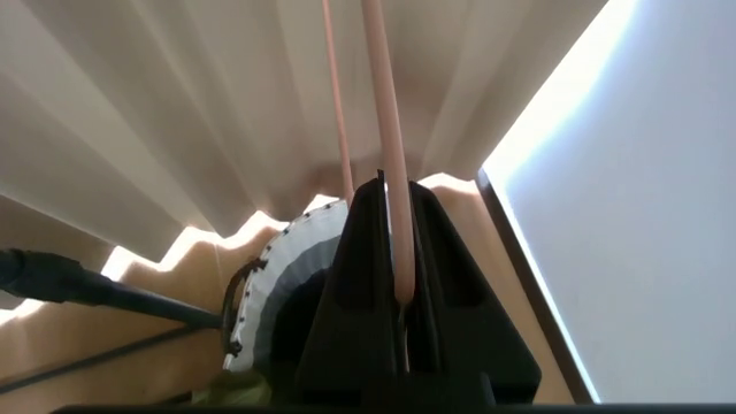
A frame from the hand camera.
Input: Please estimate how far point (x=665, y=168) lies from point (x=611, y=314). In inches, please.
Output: Approx. 14.7 inches
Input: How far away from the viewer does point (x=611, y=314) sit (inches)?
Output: Approx. 33.4 inches
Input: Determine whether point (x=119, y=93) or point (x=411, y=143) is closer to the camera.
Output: Point (x=119, y=93)
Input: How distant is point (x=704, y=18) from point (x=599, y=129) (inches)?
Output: Approx. 9.5 inches
